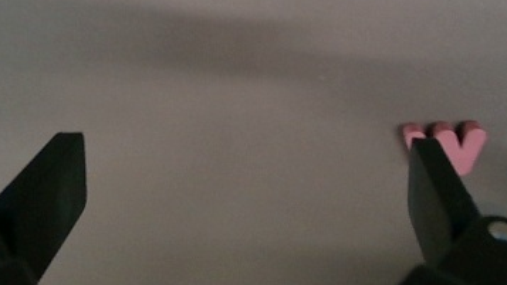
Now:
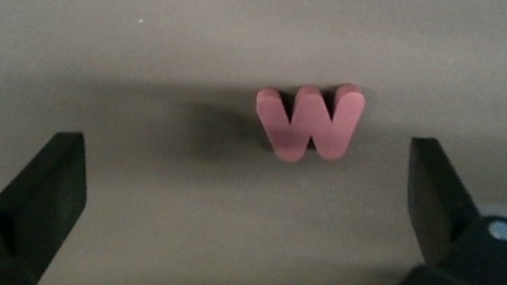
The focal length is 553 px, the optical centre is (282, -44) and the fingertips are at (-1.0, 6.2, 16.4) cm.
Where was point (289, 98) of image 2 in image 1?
[427, 130]
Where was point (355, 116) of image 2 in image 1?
[479, 145]
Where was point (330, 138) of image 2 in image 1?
[460, 160]
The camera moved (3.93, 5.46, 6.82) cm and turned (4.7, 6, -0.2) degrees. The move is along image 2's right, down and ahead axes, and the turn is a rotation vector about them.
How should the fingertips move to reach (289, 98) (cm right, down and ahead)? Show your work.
Match in image 1: (427, 130)
Lens distortion: small
Corrected for the turn = (427, 130) rotated by (-4.7, -6, 0.2) degrees = (369, 177)
Disparity in x = 369 − 289 = 80 px
Pixels from centre = 369 − 282 = 87 px
Depth = (focal length × move right − pixels from centre × move ahead) ÷ disparity = (553 × 3.93 − 87 × 6.82) ÷ 80 = (2173.29 − 593.34) ÷ 80 = 1579.95 ÷ 80 = 19.7 cm
Right of the camera = (x − centre x) × depth ÷ focal length = (289 − 282) × 19.7 ÷ 553 = 0.2 cm
Down from the camera = (y − centre y) × depth ÷ focal length = (98 − (-44)) × 19.7 ÷ 553 = 5.1 cm
Offset = (right, down, depth) − fingertips = (0.2, 5.1, 19.7) − (-1.0, 6.2, 16.4) = (1.2, -1.1, 3.3) cm
Would closing now pinch that exact spot? no
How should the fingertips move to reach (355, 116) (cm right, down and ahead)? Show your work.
Match in image 1: (479, 145)
Lens distortion: small
Corrected for the turn = (479, 145) rotated by (-4.7, -6, 0.2) degrees = (420, 191)
Disparity in y = 191 − 116 = 75 px
Pixels from centre = 191 − (-44) = 235 px
Depth = (focal length × move down − pixels from centre × move ahead) ÷ disparity = (553 × 5.46 − 235 × 6.82) ÷ 75 = (3019.38 − 1602.7) ÷ 75 = 1416.68 ÷ 75 = 18.9 cm
Right of the camera = (x − centre x) × depth ÷ focal length = (355 − 282) × 18.9 ÷ 553 = 2.5 cm
Down from the camera = (y − centre y) × depth ÷ focal length = (116 − (-44)) × 18.9 ÷ 553 = 5.5 cm
Offset = (right, down, depth) − fingertips = (2.5, 5.5, 18.9) − (-1.0, 6.2, 16.4) = (3.5, -0.7, 2.5) cm
Would closing now pinch that exact spot? no
